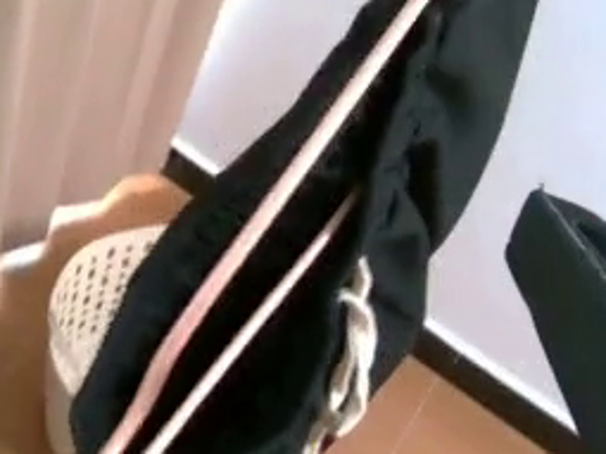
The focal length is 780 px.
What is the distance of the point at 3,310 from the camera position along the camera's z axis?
1.48 meters

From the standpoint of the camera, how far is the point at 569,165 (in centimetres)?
150.1

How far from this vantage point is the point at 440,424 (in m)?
1.73

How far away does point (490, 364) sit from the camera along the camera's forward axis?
1786 mm

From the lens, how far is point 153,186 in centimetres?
186.7

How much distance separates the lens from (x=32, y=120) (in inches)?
43.63

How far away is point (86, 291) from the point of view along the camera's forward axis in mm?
1260
